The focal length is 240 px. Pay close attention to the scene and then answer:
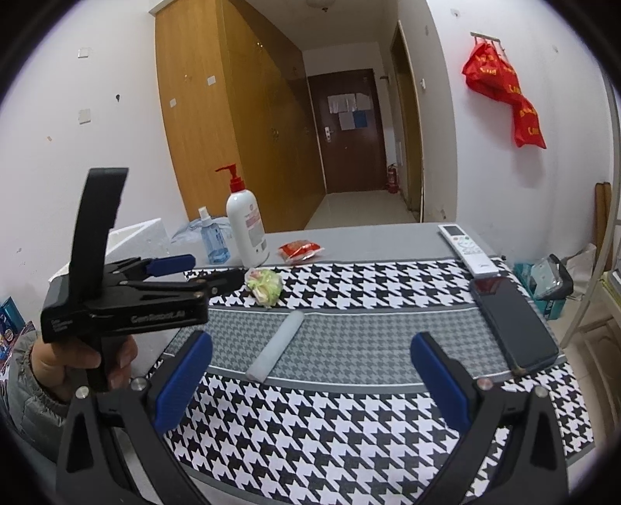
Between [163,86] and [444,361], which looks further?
[163,86]

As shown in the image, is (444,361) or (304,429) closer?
(444,361)

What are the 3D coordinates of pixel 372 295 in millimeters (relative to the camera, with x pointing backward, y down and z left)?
(-328, 44, -86)

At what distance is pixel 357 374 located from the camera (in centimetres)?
22.2

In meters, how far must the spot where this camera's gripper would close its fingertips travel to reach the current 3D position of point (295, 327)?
0.166

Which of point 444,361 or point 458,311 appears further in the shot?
point 458,311

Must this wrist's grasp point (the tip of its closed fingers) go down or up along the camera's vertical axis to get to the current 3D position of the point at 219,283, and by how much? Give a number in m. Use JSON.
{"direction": "up", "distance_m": 0.021}

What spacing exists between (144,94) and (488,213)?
2.390m

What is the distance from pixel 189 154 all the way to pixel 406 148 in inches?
88.82

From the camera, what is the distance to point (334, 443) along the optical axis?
0.159 meters

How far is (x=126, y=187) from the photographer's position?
1090 mm

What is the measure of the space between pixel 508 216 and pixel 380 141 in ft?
9.170

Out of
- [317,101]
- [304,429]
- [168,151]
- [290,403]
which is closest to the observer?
[304,429]

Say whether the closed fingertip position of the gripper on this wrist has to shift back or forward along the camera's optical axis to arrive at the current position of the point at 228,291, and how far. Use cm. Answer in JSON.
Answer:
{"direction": "forward", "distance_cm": 5.6}

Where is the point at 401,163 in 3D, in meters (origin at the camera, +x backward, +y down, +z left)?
(-2.880, -1.371, -1.228)

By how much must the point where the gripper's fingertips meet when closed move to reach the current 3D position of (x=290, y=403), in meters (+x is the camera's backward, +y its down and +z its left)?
(-0.074, 0.099, 0.022)

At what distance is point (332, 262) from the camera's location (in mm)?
424

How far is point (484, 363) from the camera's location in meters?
0.186

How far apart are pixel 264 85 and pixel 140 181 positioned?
52.57 inches

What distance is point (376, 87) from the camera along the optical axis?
9.277 ft

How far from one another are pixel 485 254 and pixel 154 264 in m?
0.467

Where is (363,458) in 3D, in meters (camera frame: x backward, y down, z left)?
(-0.142, 0.158, -0.042)

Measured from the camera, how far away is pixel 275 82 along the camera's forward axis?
72.52 inches

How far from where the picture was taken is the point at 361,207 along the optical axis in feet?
10.023

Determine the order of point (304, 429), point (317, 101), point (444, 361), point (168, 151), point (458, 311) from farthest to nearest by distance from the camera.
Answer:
point (317, 101), point (168, 151), point (458, 311), point (304, 429), point (444, 361)

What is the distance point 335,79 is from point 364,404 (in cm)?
407.1

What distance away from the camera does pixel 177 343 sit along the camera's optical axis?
0.295 m
